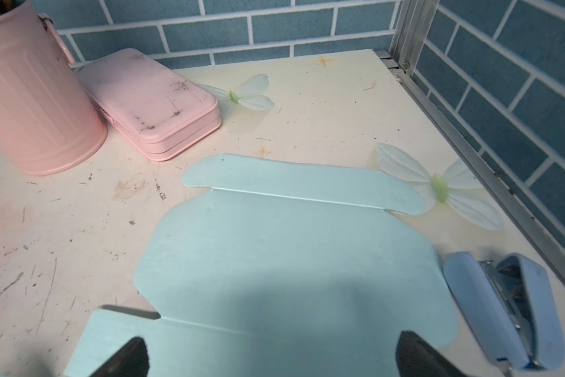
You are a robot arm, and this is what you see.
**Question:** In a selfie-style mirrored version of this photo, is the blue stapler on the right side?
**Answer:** No.

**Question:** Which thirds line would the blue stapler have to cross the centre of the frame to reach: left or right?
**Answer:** Left.

